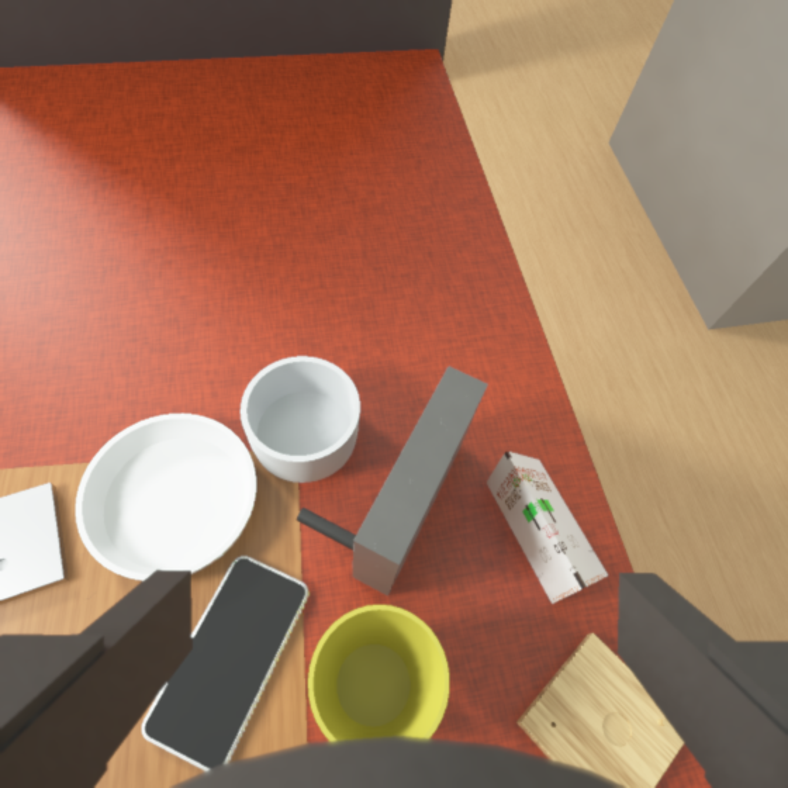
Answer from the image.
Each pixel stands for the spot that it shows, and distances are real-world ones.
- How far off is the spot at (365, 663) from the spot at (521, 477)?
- Approximately 0.191 m
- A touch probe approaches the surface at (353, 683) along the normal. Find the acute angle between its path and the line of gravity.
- Approximately 0 degrees
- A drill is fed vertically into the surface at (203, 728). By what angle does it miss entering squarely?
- Approximately 0 degrees
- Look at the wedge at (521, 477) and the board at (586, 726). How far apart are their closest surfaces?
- Approximately 0.033 m
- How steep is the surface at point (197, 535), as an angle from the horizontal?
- Approximately 0 degrees
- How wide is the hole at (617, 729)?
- Approximately 0.023 m
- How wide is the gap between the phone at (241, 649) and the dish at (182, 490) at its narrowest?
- Approximately 0.011 m
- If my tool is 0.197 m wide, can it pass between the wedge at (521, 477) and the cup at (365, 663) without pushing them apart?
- Nope
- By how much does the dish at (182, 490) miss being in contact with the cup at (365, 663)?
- Approximately 0.118 m
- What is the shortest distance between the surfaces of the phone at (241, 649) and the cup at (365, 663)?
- Approximately 0.043 m
